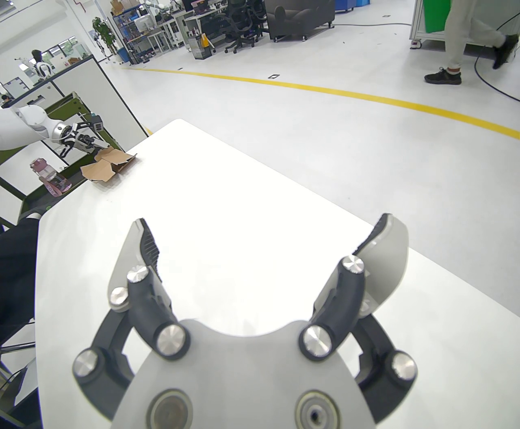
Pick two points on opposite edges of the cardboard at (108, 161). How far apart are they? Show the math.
Actual size ≈ 13.1 cm
Opposite edges: (88, 179), (121, 151)
Size in pixels = √((121 - 88)² + (179 - 151)²) = 43 px
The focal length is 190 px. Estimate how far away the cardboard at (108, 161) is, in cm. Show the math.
Depth = focal length × actual size / size in pixels = 190 × 13.1 / 43 = 57.9 cm
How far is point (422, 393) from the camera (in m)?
0.173
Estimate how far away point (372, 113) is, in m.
1.471
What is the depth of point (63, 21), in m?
3.025
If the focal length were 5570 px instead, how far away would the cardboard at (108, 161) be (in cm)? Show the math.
Depth = focal length × actual size / size in pixels = 5570 × 13.1 / 43 = 1696.9 cm
